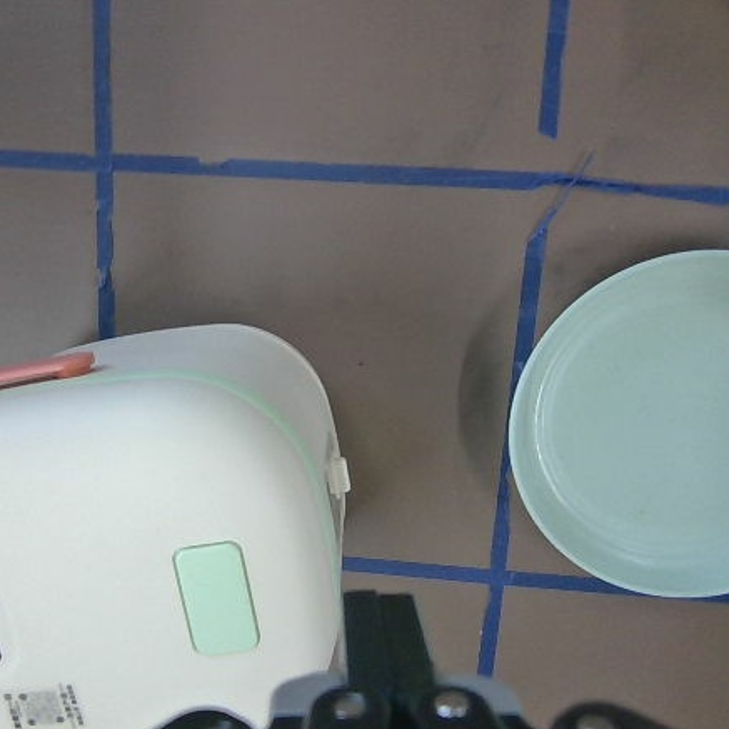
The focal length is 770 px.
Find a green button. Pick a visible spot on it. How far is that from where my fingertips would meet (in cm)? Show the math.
Where the fingertips would meet: at (379, 646), depth ≈ 16.0 cm
Green button: at (211, 571), depth ≈ 28.5 cm
Forward = object depth - fingertip depth = 28.5 - 16.0 = 12.5 cm
Right of the fingertips ≈ -5.4 cm
Down from the fingertips ≈ 1.9 cm
Straight-line distance = sqrt(forward^2 + right^2 + down^2) = sqrt(12.5^2 + (-5.4)^2 + 1.9^2) = 13.7 cm
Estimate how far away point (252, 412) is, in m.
0.296
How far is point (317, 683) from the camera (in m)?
0.128
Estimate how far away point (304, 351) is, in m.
0.453
